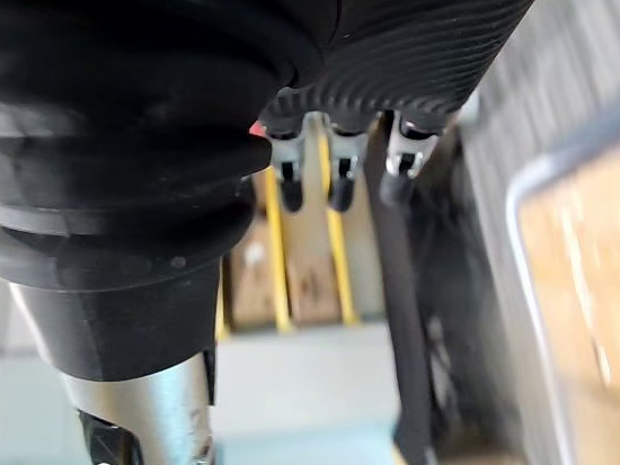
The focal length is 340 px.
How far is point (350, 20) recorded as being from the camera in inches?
2.50

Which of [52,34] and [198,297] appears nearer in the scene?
[52,34]

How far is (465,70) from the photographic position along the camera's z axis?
0.279 ft

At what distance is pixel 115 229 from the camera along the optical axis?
2.38 inches

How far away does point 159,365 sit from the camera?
90 mm

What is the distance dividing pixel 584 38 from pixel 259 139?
3.858 ft

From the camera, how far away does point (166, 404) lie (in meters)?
0.149

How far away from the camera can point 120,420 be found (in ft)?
0.470

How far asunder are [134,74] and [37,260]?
0.040 meters

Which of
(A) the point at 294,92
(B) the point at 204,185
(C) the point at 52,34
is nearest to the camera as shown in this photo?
(C) the point at 52,34

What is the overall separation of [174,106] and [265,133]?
7.5cm

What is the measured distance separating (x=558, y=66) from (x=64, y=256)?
1.267 meters

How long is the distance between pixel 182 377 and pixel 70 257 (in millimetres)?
108

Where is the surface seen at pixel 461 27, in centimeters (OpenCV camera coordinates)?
(3.0, -4.0, 7.0)

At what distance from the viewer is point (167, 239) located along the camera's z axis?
0.216 feet

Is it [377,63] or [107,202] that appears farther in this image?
[377,63]

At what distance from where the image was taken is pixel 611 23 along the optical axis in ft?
2.687

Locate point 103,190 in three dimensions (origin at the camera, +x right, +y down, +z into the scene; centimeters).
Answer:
(-3.2, -0.6, 5.2)

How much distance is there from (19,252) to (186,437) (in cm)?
14.6

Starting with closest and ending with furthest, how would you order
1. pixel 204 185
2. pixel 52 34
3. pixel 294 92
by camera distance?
pixel 52 34, pixel 204 185, pixel 294 92

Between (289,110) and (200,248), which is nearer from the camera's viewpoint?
(200,248)

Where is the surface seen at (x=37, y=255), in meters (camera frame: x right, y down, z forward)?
(-0.050, 0.004, 0.060)

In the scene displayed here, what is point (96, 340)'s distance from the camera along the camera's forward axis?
0.076m
